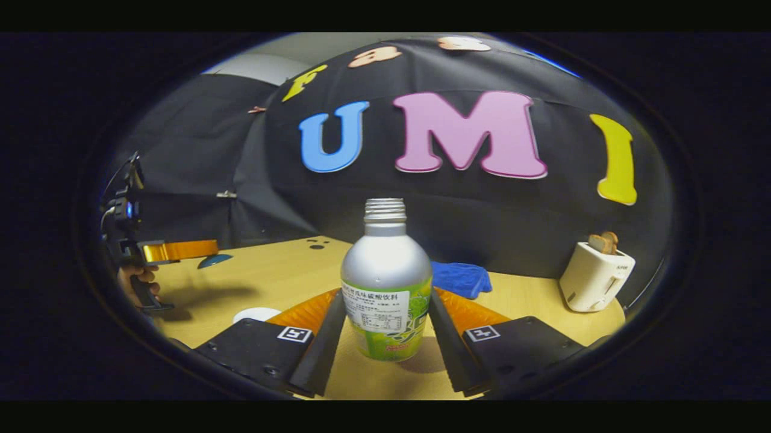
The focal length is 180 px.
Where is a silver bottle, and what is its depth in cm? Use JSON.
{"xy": [386, 279], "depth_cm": 10.4}
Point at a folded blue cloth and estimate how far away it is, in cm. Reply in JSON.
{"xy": [461, 278], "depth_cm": 40.1}
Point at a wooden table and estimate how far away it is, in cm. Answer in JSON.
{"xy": [283, 273], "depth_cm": 38.7}
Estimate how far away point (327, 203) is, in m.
0.633
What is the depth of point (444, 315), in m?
0.100
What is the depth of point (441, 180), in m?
0.421
